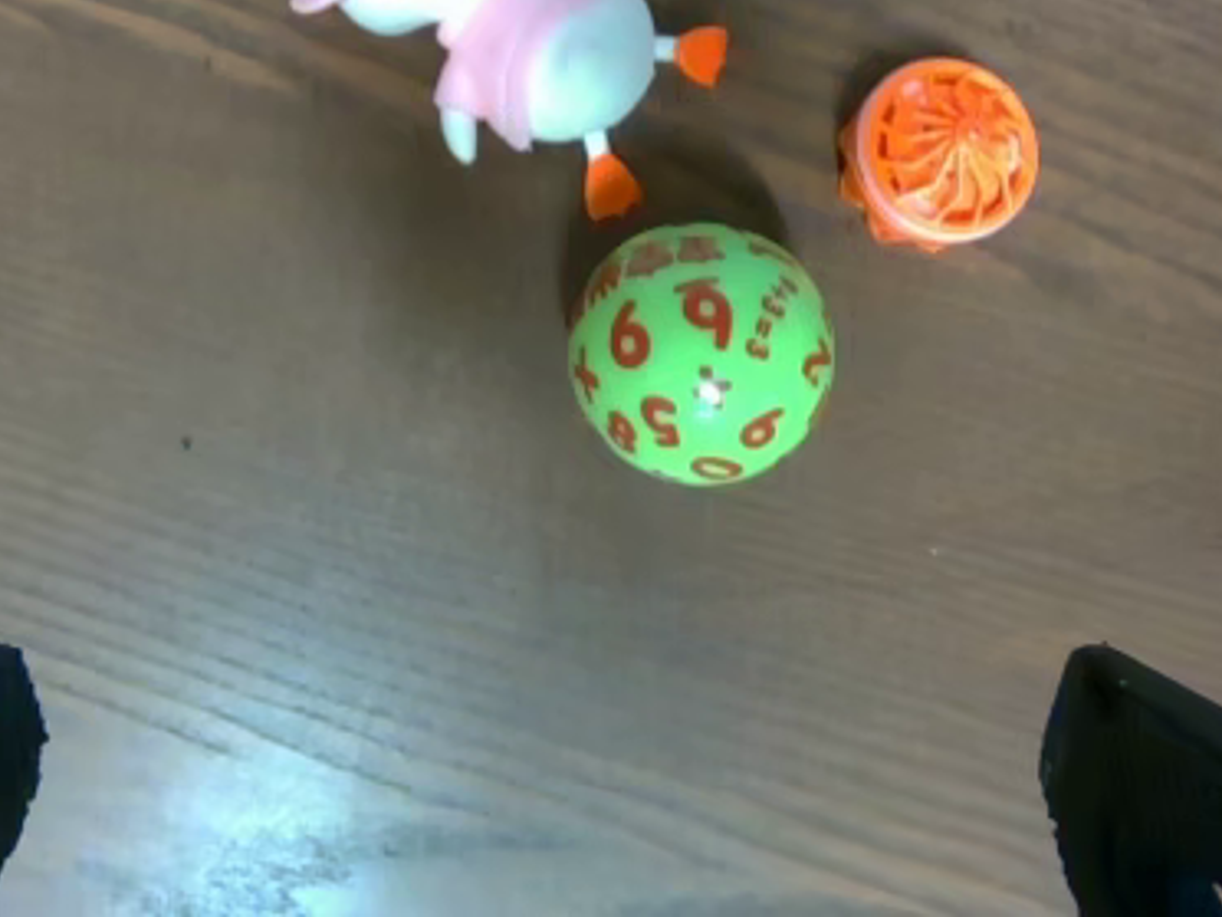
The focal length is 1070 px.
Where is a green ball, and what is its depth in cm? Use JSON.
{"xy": [701, 343], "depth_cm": 24.3}
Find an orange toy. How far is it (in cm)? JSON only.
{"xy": [944, 156], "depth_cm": 29.6}
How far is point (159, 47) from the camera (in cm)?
30.9
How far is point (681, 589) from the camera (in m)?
0.301
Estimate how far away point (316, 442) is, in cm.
29.8
